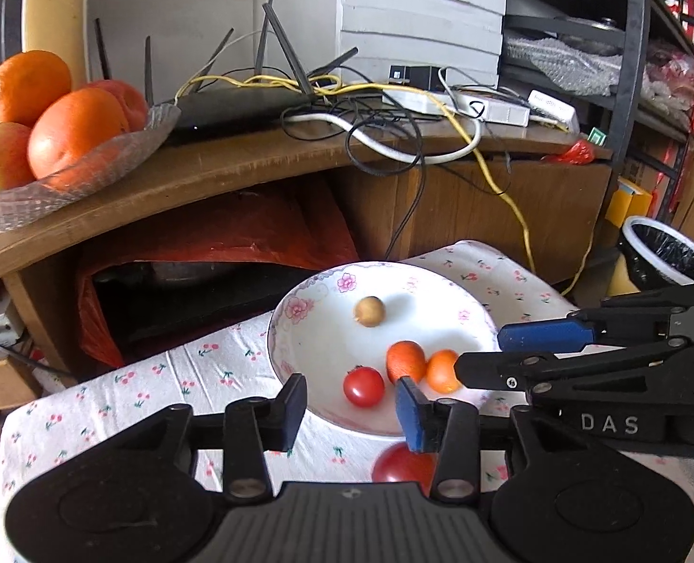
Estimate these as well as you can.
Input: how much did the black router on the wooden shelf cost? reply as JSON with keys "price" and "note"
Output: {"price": null, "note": "can't tell the router's price from the photo"}
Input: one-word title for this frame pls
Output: Fruit
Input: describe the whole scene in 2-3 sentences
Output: A black gripper with blue pads faces a floral-rimmed white plate holding small round fruits or vegetables, set on a white cloth with a small red print. Behind it is a wooden shelf with a glass bowl of orange fruit, a black router with antennas and a tangle of cables. A dark metal rack and a bin with a black liner are off to the right.
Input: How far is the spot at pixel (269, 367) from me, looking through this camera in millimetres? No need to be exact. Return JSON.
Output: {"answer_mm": 273}
